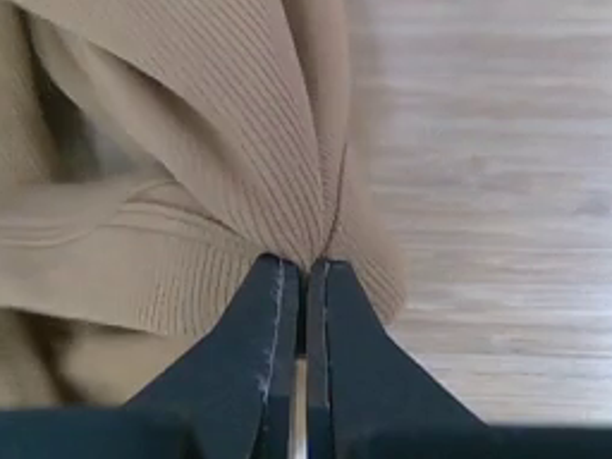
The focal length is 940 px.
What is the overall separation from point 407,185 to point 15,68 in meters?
0.117

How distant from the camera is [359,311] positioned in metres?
0.117

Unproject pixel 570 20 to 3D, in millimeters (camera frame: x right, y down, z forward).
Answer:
(76, -60, 263)

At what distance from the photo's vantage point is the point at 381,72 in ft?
0.889

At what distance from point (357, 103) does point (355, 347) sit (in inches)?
6.93

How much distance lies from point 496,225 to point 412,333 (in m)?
0.039

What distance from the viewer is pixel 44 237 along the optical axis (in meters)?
0.241

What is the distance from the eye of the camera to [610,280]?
10.38 inches

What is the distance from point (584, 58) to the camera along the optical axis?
26.3cm

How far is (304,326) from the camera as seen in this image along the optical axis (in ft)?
0.381

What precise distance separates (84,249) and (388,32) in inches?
4.21

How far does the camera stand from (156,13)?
23.0 cm

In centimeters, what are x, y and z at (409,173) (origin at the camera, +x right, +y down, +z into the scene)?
(3.0, -1.6, 27.1)

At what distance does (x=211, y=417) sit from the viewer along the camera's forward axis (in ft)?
0.279

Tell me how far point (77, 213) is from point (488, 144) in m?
0.116

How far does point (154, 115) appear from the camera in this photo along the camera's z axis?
231 mm

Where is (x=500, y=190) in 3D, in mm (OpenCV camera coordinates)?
(56, -11, 267)
